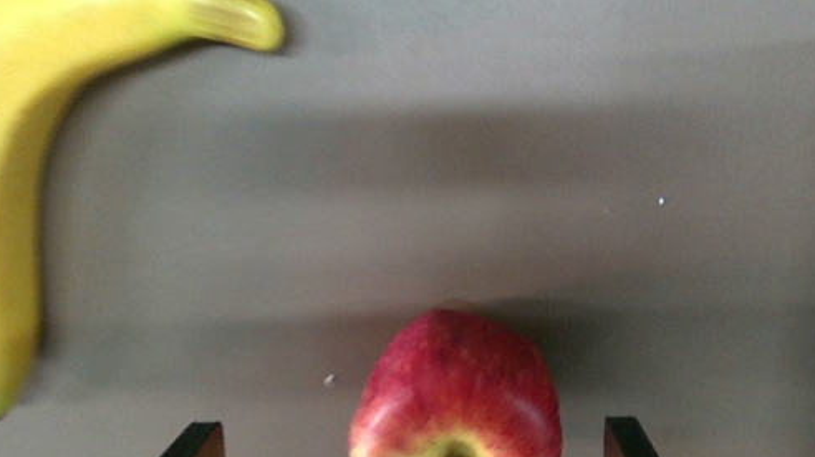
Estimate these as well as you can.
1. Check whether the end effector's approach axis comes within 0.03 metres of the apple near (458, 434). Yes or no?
yes
